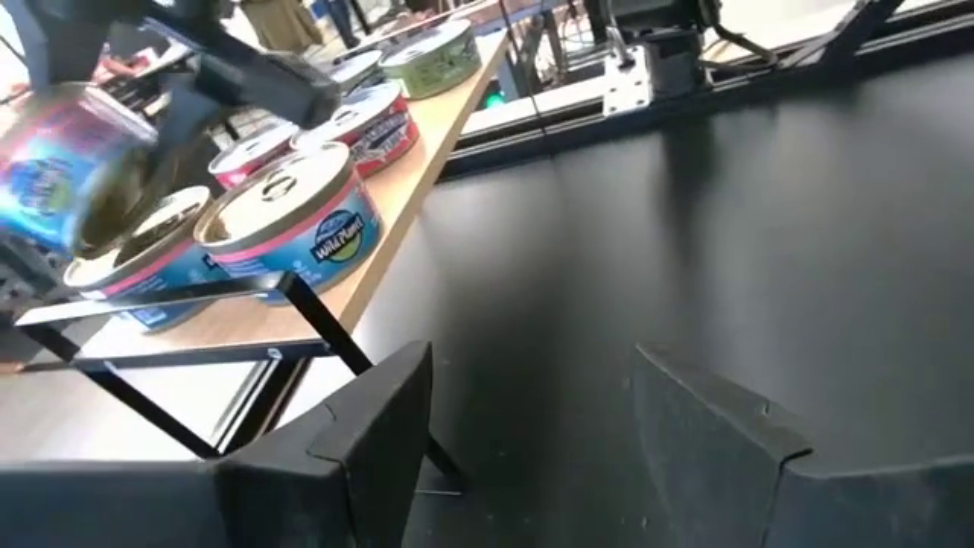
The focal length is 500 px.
**Question:** What's the spacing between the jaw tips and the lid @ <370, 101> in centimeters?
**Answer:** 28.9 centimeters

**Question:** Give me the fingertip distance to the green-labelled tin @ <434, 61>. I need it in centimeters.
**Answer:** 35.6 centimeters

